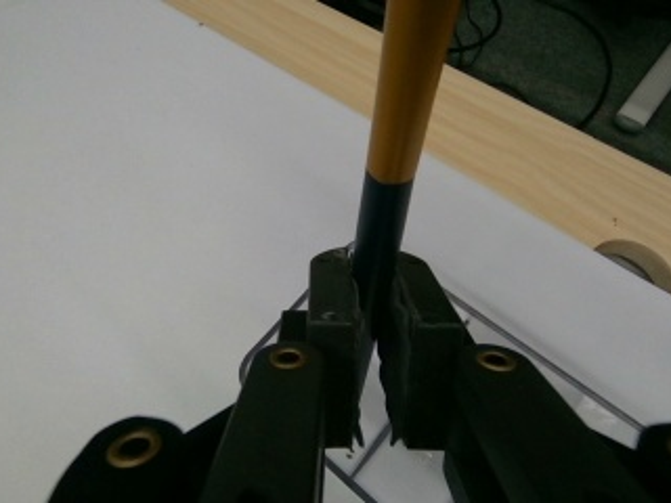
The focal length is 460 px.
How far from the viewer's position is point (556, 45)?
4.268 ft

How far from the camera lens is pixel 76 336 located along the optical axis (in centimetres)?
24.4

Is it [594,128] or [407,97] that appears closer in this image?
[407,97]

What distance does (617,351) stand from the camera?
0.767 ft

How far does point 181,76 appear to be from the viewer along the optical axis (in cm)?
33.1

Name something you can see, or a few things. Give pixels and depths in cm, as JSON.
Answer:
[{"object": "brush", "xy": [403, 95], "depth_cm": 6.4}]

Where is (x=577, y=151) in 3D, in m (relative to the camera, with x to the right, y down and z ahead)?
(0.167, -0.069, 0.319)

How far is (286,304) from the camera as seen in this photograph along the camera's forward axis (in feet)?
0.81

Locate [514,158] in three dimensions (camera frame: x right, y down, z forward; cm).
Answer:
(12.3, -6.4, 31.8)

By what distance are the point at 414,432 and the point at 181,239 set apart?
0.22m

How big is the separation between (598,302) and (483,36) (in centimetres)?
129.5

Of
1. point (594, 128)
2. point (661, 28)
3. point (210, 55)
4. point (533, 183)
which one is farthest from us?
point (661, 28)

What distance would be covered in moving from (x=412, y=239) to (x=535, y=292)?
0.235ft

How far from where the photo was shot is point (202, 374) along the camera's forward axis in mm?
232

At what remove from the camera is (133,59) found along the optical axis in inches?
13.42

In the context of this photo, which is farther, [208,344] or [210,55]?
[210,55]

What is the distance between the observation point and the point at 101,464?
53 millimetres

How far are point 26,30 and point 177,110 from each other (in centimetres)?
16.9
